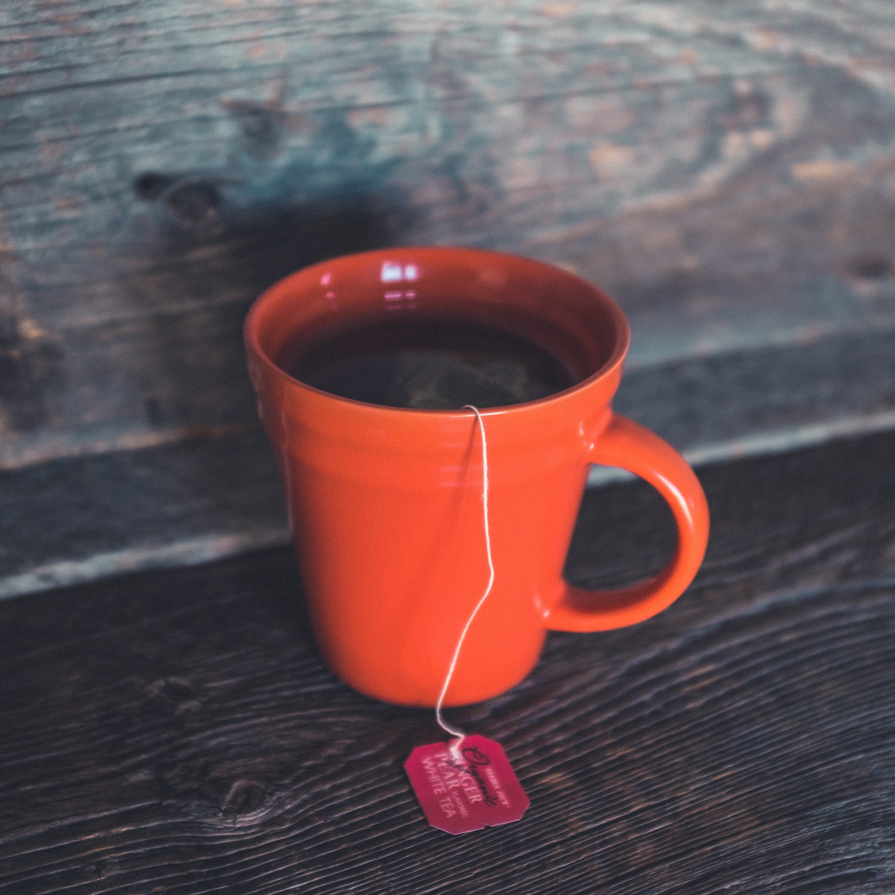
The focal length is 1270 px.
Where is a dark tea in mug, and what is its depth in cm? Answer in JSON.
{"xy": [428, 364], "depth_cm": 31.7}
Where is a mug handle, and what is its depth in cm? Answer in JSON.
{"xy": [688, 524], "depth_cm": 29.4}
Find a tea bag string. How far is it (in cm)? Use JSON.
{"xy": [484, 593], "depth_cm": 30.0}
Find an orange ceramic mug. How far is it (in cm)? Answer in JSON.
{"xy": [433, 478], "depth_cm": 28.0}
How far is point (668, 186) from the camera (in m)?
0.387
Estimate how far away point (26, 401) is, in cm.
36.9
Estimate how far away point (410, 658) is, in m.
0.314
